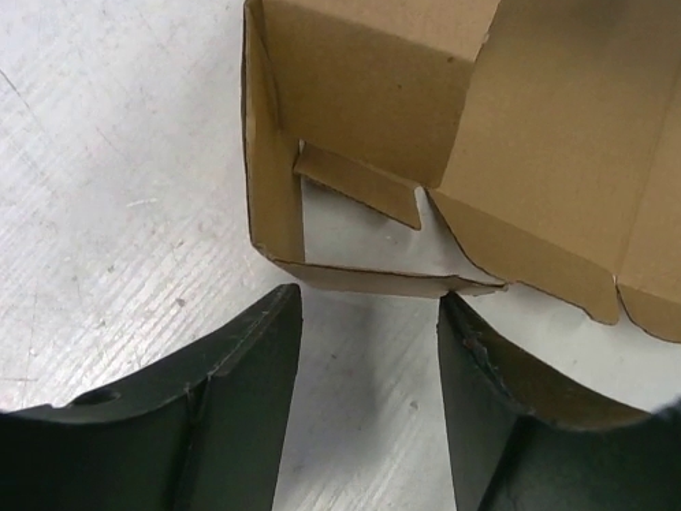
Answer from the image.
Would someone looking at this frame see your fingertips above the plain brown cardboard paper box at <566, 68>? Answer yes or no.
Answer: No
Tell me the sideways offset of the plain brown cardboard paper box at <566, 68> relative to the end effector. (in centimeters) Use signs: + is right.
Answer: 8.3
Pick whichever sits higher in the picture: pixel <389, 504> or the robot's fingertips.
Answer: The robot's fingertips
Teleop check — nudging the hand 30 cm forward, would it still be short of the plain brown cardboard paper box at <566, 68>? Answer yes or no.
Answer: No
